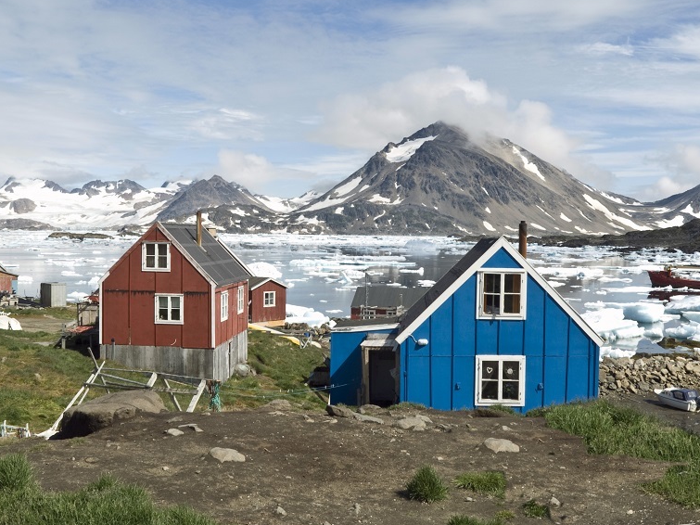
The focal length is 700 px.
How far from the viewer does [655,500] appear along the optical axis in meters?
12.7

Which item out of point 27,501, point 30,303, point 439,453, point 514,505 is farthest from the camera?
point 30,303

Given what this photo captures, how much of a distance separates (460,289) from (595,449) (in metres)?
9.90

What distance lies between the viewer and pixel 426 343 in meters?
24.9

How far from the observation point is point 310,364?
141ft

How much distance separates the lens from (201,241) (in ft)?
126

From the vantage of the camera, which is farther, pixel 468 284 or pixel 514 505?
pixel 468 284

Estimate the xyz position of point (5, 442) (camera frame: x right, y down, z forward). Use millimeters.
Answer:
(-8119, 4256, 16038)

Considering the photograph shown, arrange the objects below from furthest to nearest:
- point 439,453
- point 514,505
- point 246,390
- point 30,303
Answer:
point 30,303, point 246,390, point 439,453, point 514,505

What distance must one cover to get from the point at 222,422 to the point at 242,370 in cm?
2229

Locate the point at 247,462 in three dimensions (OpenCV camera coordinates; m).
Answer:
(-2.03, 3.94, 13.76)

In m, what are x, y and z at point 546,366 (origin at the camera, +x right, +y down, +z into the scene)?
(6.85, 3.65, 25.08)

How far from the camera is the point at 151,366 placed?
3459cm

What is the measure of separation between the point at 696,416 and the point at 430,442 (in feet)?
81.1

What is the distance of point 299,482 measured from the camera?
12995 mm

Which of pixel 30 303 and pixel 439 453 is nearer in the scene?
pixel 439 453

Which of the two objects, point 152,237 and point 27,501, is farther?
point 152,237

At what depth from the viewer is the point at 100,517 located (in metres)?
9.34

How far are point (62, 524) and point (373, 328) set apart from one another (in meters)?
20.9

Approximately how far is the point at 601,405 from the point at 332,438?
7558 millimetres

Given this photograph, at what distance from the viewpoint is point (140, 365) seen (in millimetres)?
34677

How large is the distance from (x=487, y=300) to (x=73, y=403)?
15335 mm

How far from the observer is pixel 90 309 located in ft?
139
